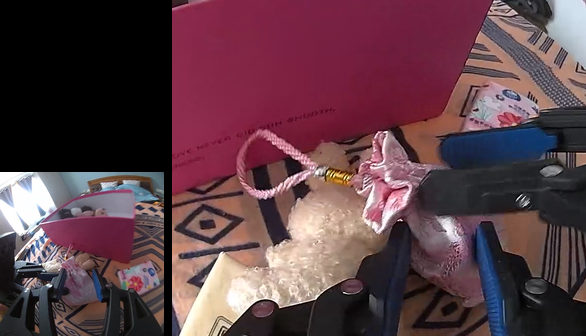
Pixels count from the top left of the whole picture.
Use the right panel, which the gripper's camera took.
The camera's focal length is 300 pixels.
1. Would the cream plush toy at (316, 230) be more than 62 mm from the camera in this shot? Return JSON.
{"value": true}
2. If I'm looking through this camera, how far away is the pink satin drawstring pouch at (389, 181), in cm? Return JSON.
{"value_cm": 11.2}
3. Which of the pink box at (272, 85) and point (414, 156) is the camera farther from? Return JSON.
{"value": "point (414, 156)"}
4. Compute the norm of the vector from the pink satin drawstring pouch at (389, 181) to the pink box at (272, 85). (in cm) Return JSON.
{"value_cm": 7.6}
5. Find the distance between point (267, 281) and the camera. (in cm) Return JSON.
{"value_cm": 10.5}
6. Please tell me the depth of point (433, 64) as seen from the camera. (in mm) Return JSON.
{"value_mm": 177}
